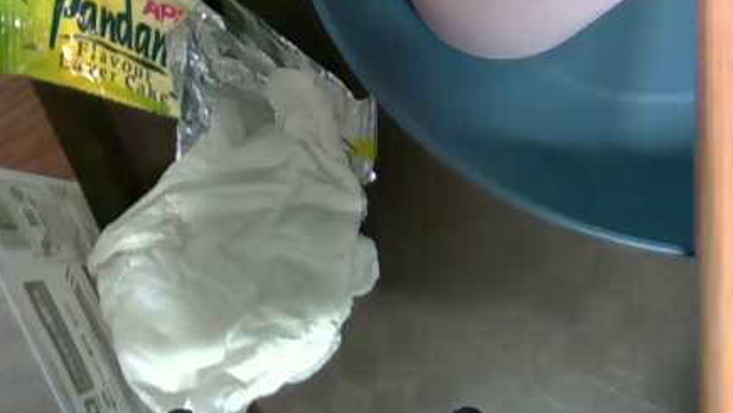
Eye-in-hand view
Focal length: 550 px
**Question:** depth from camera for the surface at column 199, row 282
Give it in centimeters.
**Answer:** About 14.3 cm.

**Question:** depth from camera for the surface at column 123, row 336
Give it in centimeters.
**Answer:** About 13.8 cm.

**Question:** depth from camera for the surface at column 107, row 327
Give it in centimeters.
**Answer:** About 14.4 cm.

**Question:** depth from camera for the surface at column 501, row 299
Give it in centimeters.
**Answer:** About 16.8 cm.

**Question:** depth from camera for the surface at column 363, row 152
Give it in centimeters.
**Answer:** About 14.7 cm.

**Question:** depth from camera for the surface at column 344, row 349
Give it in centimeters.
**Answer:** About 17.4 cm.

